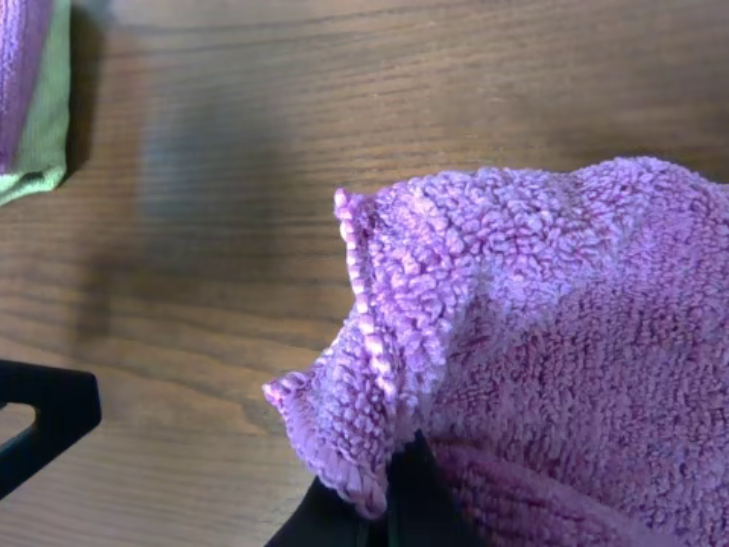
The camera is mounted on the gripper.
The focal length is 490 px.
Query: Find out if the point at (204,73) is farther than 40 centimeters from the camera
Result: nope
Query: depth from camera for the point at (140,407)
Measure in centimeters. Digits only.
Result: 22.1
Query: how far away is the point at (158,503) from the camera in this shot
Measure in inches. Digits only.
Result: 8.0
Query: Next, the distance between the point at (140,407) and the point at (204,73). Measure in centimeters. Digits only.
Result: 17.7
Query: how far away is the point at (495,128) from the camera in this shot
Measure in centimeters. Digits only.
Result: 20.2
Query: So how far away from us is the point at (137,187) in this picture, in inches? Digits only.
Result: 10.3
